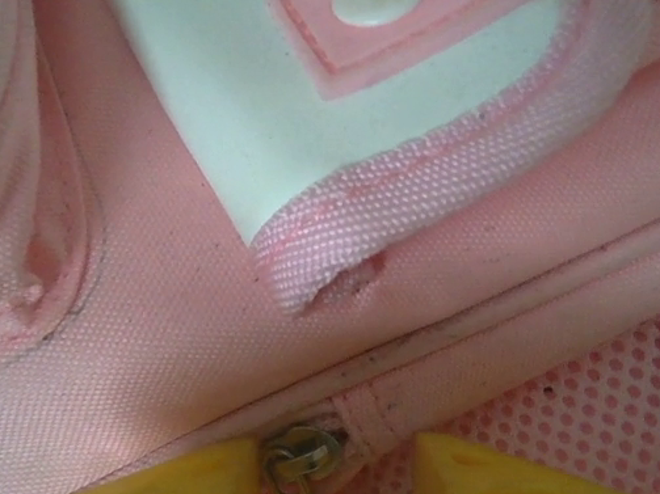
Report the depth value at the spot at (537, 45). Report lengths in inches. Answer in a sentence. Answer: From where the picture was taken, the spot at (537, 45) is about 3.1 inches away.
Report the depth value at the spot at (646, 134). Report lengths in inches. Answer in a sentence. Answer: From where the picture was taken, the spot at (646, 134) is about 3.5 inches away.
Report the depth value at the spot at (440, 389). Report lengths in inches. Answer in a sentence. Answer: From where the picture was taken, the spot at (440, 389) is about 3.6 inches away.
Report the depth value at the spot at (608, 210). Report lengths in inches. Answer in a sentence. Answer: From where the picture was taken, the spot at (608, 210) is about 3.5 inches away.
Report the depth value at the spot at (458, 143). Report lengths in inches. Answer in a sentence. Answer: From where the picture was taken, the spot at (458, 143) is about 3.0 inches away.
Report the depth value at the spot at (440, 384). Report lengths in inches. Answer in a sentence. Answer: From where the picture was taken, the spot at (440, 384) is about 3.6 inches away.
